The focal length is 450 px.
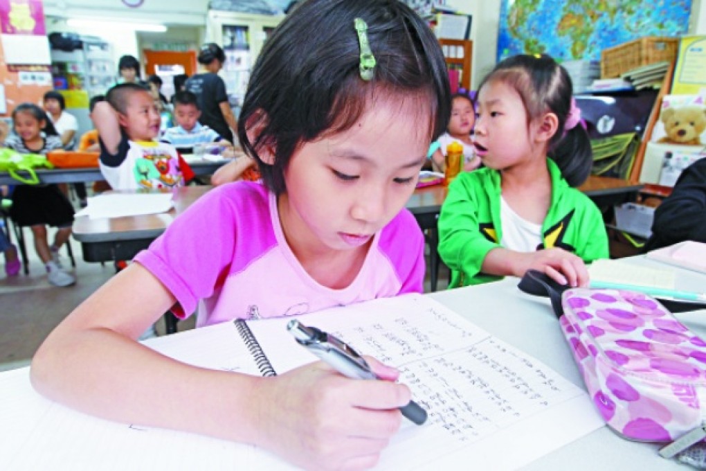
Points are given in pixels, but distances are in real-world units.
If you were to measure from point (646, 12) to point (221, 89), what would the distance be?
295 centimetres

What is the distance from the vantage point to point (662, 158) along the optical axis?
85.9 inches

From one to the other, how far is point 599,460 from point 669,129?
2.29 meters

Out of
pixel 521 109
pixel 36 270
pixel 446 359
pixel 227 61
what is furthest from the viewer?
pixel 227 61

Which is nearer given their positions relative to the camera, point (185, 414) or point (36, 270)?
point (185, 414)

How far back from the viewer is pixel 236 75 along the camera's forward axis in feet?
19.9

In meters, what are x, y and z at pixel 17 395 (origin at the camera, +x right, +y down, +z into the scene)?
(-0.32, 0.15, 0.44)

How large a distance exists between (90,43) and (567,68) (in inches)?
265

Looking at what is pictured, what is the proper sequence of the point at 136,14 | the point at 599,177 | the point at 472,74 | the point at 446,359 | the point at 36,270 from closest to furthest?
1. the point at 446,359
2. the point at 599,177
3. the point at 36,270
4. the point at 472,74
5. the point at 136,14

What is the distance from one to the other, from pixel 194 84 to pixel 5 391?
12.2 ft

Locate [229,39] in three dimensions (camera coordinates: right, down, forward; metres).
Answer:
(-1.63, -2.59, 6.00)

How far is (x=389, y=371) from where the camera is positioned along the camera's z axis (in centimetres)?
38

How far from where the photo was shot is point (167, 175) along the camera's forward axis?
6.60 ft

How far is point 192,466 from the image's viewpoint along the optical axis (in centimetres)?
35

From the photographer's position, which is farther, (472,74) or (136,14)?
(136,14)

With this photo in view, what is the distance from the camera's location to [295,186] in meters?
0.57

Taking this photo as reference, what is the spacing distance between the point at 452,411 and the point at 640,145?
7.98 ft

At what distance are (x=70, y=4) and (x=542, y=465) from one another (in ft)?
27.8

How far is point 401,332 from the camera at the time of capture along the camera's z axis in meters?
0.57

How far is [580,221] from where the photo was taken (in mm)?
1104

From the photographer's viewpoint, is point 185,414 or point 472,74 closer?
point 185,414

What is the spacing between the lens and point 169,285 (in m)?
0.56

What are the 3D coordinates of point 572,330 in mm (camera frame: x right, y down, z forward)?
(254, 109, 526)
